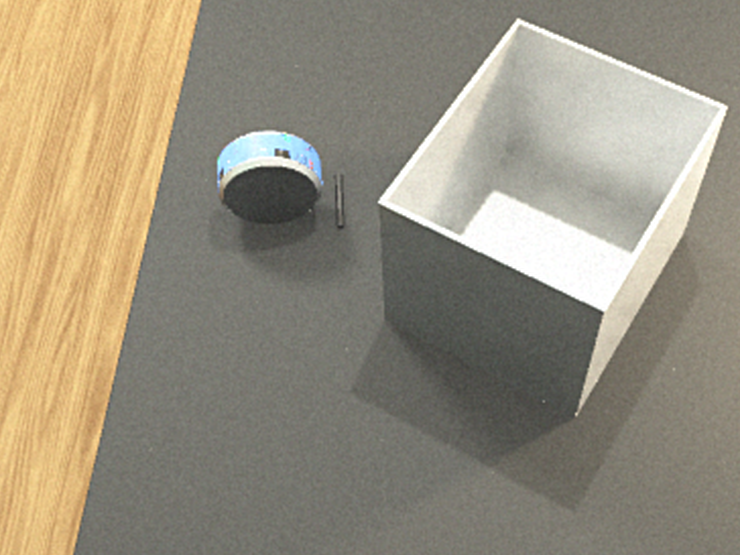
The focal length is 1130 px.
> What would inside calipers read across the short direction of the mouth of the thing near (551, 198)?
17 cm
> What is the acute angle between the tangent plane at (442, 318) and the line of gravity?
0°
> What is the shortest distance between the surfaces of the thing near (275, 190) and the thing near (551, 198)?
10 cm
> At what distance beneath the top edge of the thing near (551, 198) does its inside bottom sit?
15 cm
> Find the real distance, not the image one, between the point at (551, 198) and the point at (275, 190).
24 cm
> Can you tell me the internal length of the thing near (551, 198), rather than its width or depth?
20 cm
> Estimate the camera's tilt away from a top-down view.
34°
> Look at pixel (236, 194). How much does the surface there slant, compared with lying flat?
90°
